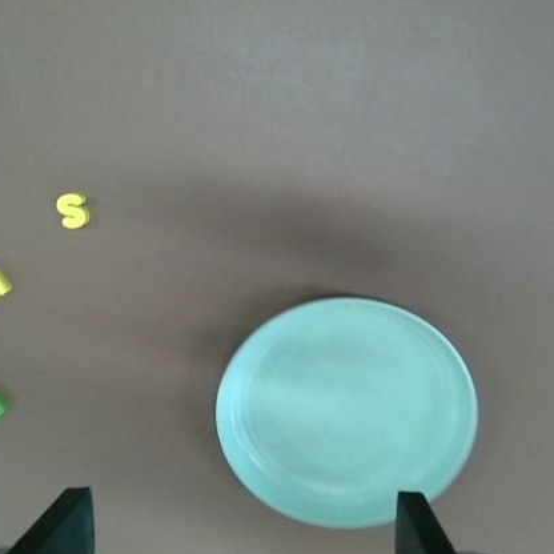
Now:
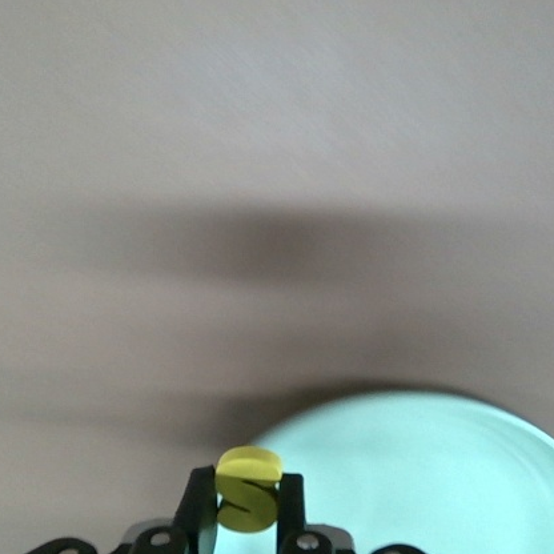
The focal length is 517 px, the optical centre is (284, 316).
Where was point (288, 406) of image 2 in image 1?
[289, 305]
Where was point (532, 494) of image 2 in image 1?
[429, 382]
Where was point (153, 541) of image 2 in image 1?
on the gripper
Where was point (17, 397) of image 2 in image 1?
[119, 273]
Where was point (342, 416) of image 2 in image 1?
[321, 312]
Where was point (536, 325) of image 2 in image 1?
[447, 276]
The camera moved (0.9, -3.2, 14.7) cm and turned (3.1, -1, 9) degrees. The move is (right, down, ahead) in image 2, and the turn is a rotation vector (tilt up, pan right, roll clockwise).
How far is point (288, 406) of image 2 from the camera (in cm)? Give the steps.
Match in image 1: (289, 305)
Lens distortion: small
Corrected for the turn = (289, 305) rotated by (-3.1, 1, -9) degrees = (298, 332)
Shift in y = 332 − 406 = -74 px
Pixels from centre = 332 − 316 = 16 px
Depth = (focal length × move down − pixels from centre × move ahead) / shift = (517 × (-3.2) − 16 × 14.7) / (-74) = (-1654.4 − 235.2) / (-74) = -1889.6 / (-74) = 25.5 cm
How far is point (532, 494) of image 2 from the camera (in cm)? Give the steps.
Match in image 1: (429, 382)
Lens distortion: small
Corrected for the turn = (429, 382) rotated by (-3.1, 1, -9) degrees = (451, 386)
Shift in y = 386 − 494 = -108 px
Pixels from centre = 386 − 316 = 70 px
Depth = (focal length × move down − pixels from centre × move ahead) / shift = (517 × (-3.2) − 70 × 14.7) / (-108) = (-1654.4 − 1029) / (-108) = -2683.4 / (-108) = 24.8 cm
